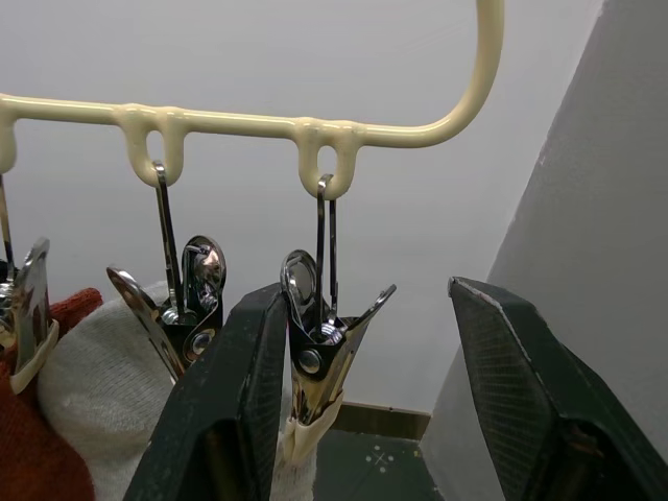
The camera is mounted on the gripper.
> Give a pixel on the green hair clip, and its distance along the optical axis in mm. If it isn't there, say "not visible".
not visible
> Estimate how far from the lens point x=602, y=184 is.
Around 464 millimeters.
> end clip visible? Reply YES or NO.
YES.
